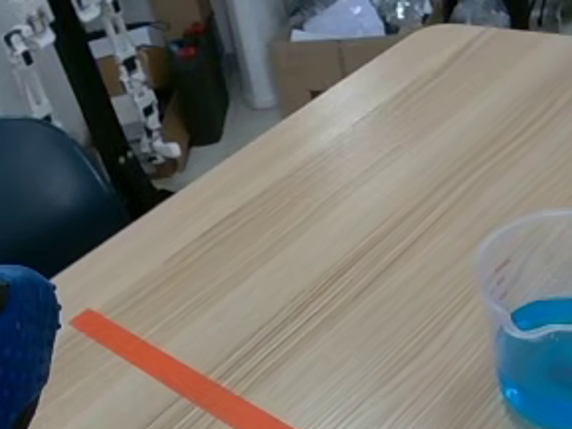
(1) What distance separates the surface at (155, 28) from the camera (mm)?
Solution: 2558 millimetres
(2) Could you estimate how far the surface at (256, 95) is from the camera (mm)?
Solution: 2741 millimetres
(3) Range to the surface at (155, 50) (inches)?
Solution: 95.1 inches
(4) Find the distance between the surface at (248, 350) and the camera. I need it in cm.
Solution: 50.4 centimetres
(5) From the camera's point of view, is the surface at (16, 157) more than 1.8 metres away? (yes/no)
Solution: No
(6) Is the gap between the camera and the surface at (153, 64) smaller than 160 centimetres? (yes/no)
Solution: No
